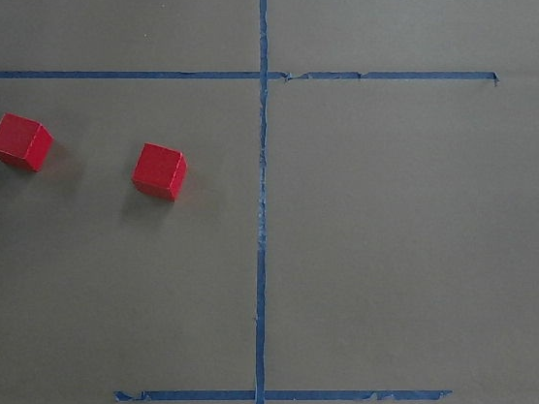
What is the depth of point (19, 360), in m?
0.77
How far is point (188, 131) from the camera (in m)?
0.87
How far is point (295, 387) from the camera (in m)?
0.76
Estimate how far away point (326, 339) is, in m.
0.78
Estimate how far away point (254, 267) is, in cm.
80.6
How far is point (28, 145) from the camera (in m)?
0.81
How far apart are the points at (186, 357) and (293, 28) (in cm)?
45.0
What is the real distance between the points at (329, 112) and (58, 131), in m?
0.35
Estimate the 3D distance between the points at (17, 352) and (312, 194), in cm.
38.9
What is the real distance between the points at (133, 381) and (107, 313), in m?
0.08
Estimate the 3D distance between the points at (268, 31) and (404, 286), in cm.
38.3
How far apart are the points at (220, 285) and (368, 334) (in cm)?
18.2
